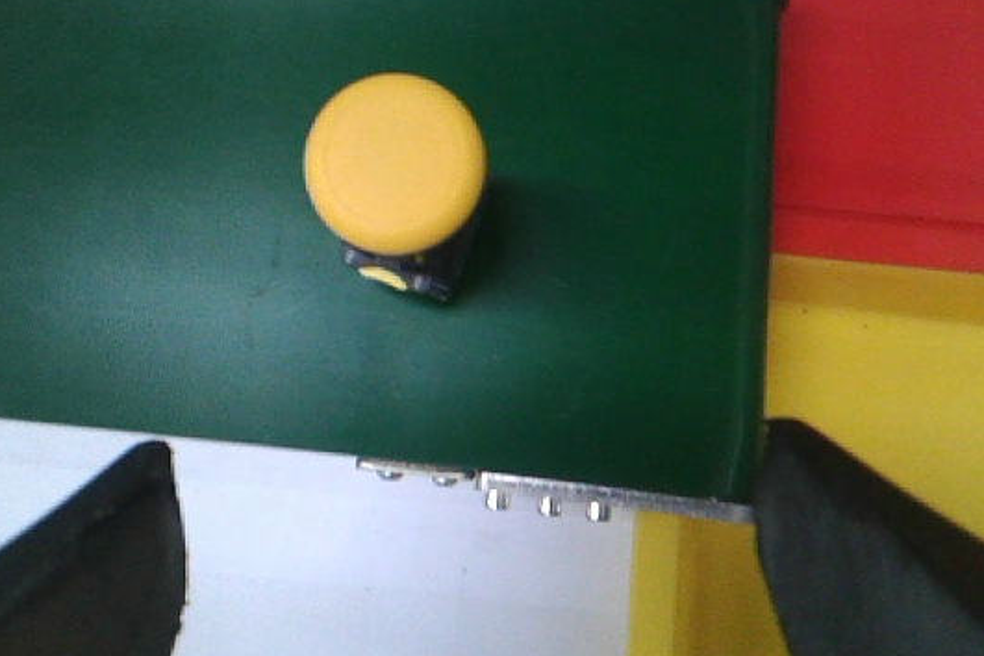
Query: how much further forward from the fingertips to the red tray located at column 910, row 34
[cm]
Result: It's 25.4cm.
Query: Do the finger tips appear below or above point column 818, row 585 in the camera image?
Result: In the camera image, the finger tips are above point column 818, row 585.
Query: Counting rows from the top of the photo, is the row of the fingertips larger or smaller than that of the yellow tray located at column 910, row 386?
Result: The row number is larger for the fingertips.
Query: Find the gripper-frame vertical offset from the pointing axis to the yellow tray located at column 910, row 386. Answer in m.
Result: You'd move 0.083m down.
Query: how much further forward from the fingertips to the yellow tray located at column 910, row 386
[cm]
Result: It's 18.4cm.
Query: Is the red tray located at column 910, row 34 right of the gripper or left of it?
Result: Right, that's it.
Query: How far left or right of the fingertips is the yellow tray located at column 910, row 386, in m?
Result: Looks like 0.150m to the right.
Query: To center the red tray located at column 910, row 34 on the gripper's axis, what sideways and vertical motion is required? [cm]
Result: Go 16.3cm to the right and 2.7cm up.
